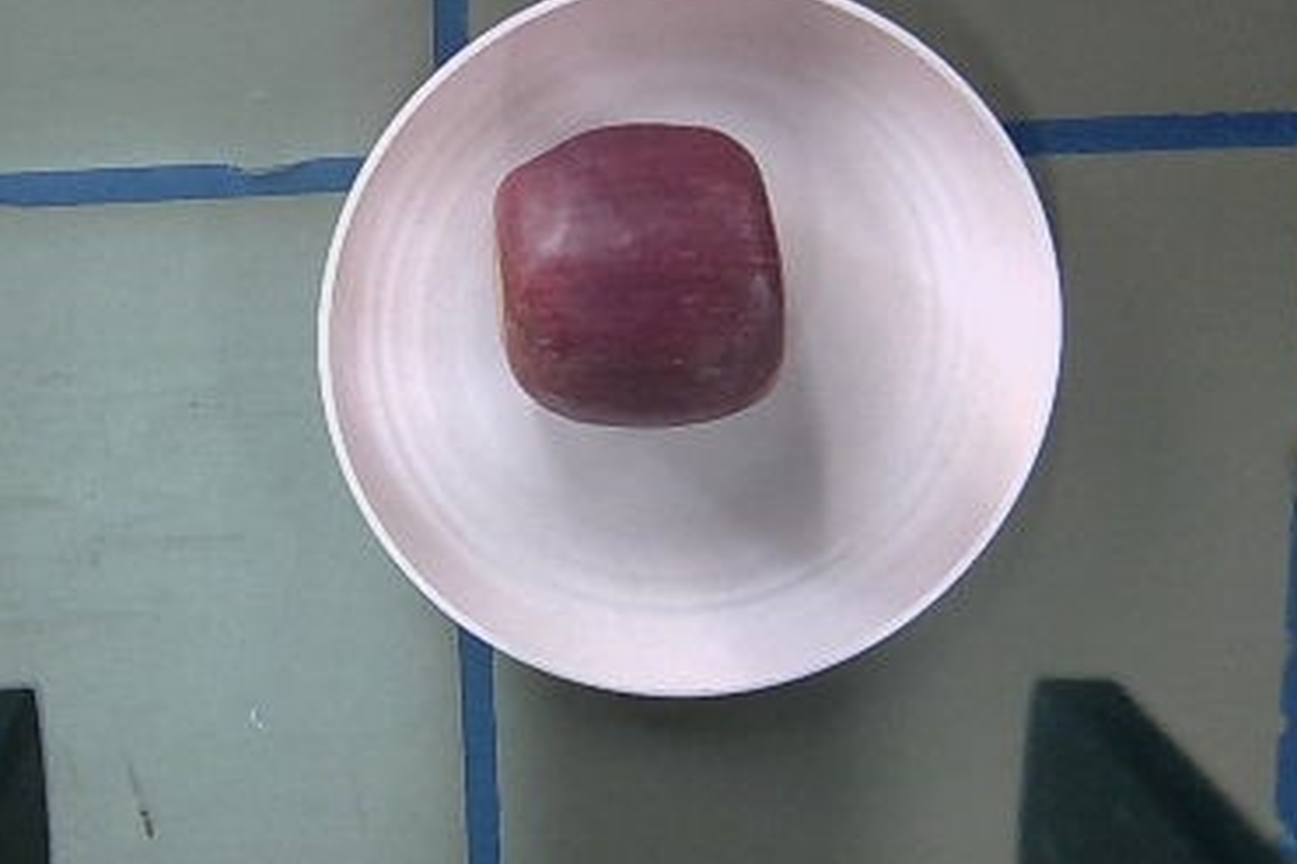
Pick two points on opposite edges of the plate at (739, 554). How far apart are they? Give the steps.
Real span ≈ 19.6 cm
Opposite edges: (319, 332), (1061, 332)
Apparent span = 1061 - 319 = 742 px
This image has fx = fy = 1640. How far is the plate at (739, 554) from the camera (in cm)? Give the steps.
Depth = focal length × real span / apparent span = 1640 × 19.6 / 742 = 43.3 cm
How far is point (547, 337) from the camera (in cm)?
38.5
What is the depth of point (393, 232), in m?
0.442
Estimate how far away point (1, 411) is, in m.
0.473
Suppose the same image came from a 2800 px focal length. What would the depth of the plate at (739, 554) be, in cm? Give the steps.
Depth = focal length × real span / apparent span = 2800 × 19.6 / 742 = 74.0 cm
